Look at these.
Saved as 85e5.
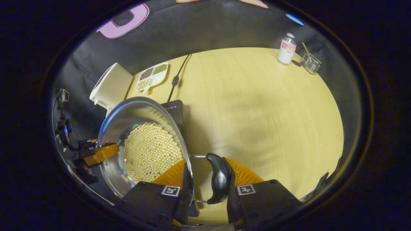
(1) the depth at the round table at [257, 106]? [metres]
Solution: 0.249 m
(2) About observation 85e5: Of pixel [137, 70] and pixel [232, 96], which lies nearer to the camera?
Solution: Pixel [232, 96]
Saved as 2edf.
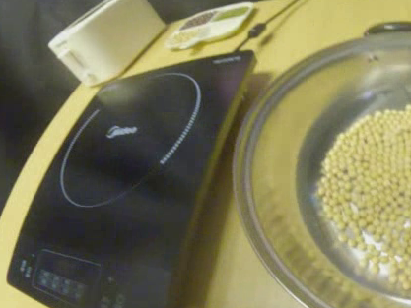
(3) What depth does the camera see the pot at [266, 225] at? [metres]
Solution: 0.186 m
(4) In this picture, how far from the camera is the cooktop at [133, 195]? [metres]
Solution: 0.273 m
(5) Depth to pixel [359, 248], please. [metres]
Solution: 0.199 m
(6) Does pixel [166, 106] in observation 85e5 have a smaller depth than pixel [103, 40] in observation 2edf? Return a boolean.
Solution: True
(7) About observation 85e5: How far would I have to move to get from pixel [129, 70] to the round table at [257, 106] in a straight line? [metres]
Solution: 0.613 m
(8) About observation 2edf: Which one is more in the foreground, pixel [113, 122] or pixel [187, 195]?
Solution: Pixel [187, 195]
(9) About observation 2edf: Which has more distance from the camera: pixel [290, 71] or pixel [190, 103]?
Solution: Pixel [190, 103]
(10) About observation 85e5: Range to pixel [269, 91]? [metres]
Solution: 0.257 m
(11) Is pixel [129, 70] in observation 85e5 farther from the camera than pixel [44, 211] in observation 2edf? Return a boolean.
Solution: True
